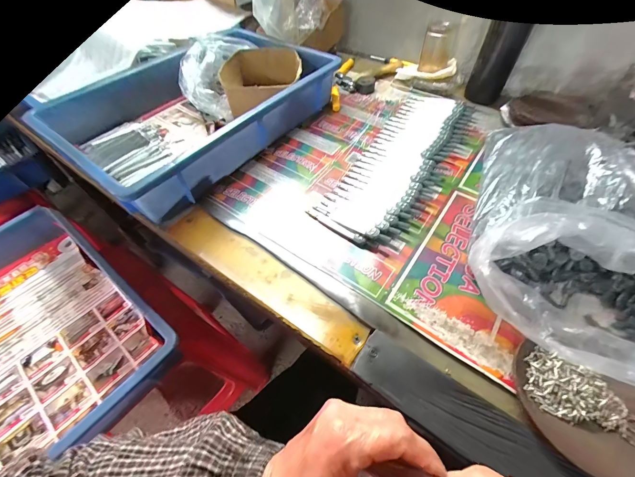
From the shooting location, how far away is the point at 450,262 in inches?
13.49

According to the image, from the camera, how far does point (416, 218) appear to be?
1.253ft

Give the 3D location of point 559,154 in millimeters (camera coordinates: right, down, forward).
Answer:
(286, -99, 333)

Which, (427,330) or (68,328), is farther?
(68,328)

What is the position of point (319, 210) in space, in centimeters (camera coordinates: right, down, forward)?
(0.4, -3.8, 38.9)

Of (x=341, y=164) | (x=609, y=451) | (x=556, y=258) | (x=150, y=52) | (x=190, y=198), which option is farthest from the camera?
(x=150, y=52)

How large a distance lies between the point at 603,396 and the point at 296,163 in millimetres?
434

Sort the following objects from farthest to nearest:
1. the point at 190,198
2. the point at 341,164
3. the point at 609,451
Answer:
the point at 341,164 → the point at 190,198 → the point at 609,451

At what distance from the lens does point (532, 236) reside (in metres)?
0.27

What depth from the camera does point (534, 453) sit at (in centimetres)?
22.9

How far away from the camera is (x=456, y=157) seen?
45.4 cm

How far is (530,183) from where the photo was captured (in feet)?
1.07

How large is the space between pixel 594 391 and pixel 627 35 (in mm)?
569

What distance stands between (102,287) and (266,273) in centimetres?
37.4

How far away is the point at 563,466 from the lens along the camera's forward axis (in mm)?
221

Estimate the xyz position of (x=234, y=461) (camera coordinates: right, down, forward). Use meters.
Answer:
(-0.059, 0.158, 0.201)

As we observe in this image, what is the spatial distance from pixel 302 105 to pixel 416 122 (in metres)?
0.20

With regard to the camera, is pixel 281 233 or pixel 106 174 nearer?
pixel 281 233

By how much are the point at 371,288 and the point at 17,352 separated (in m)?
0.57

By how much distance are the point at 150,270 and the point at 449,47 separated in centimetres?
121.8

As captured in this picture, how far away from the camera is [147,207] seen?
0.35 meters

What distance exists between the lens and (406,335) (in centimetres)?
28.9

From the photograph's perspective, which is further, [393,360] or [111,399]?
[111,399]
